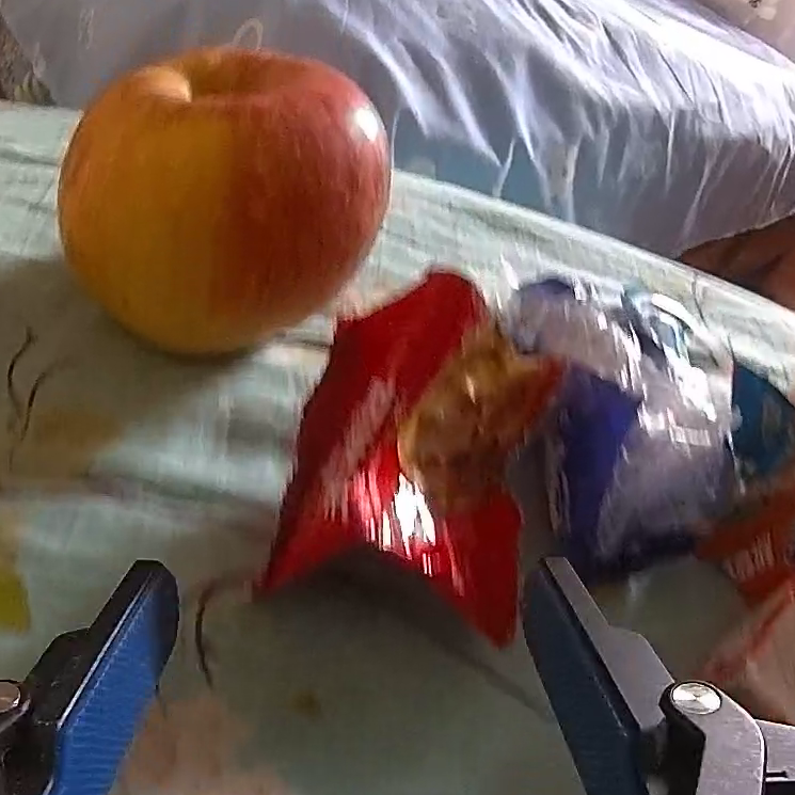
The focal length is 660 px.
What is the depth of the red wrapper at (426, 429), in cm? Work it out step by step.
Actual size ≈ 5.8 cm
Endpoints: (397, 560), (461, 277)
Apparent size = sqrt((461 - 397)^2 + (560 - 277)^2) = 290 px
Depth = focal length * actual size / apparent size = 660 * 5.8 / 290 = 13.2 cm
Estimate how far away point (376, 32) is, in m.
0.321
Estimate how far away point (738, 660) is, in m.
0.129
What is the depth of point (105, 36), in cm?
34.4
